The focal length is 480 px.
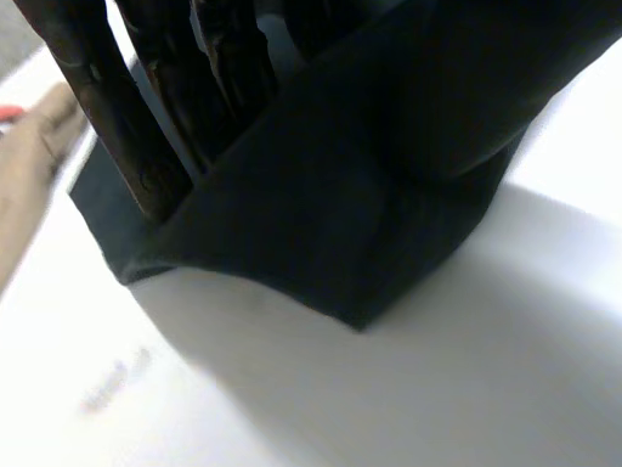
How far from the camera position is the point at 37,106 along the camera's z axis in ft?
0.89

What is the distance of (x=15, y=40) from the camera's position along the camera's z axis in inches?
21.85

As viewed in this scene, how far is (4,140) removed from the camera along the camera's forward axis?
264mm

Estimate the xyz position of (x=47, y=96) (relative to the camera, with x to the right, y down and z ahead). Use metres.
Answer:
(-0.158, -0.082, 0.277)

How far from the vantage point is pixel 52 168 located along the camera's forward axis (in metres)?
0.26

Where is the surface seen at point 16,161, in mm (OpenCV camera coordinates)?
(-158, -39, 248)

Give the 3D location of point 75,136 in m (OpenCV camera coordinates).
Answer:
(-0.139, -0.057, 0.274)

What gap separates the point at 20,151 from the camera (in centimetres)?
25.1

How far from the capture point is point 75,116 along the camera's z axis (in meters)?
0.28

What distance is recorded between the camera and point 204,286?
6.75 inches

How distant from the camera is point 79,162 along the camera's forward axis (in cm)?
26.2

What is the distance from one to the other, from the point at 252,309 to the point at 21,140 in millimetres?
186

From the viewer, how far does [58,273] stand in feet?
0.65
